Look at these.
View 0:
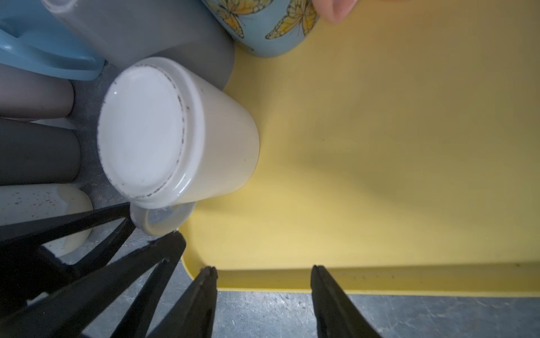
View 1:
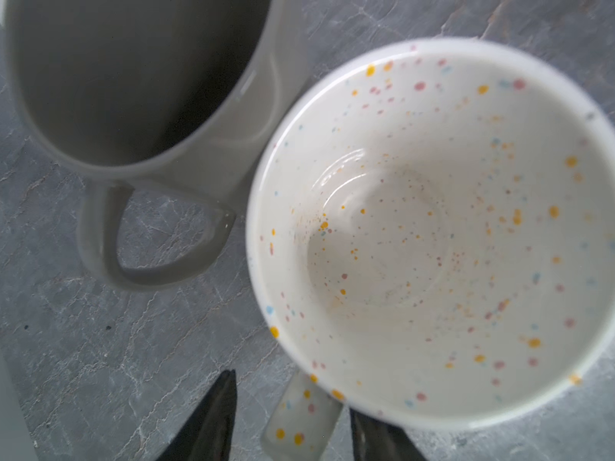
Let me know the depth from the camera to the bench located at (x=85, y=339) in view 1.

190 millimetres

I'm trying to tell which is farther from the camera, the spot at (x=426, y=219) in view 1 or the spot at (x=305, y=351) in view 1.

the spot at (x=426, y=219) in view 1

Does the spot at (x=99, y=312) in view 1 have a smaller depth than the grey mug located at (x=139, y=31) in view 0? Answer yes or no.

no

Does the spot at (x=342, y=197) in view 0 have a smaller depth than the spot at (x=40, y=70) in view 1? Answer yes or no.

no

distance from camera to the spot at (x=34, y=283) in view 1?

201 millimetres

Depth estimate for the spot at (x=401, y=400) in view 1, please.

68 millimetres

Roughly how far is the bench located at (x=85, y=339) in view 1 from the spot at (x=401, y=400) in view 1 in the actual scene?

236 millimetres

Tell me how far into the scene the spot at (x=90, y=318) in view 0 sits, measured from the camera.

78 millimetres

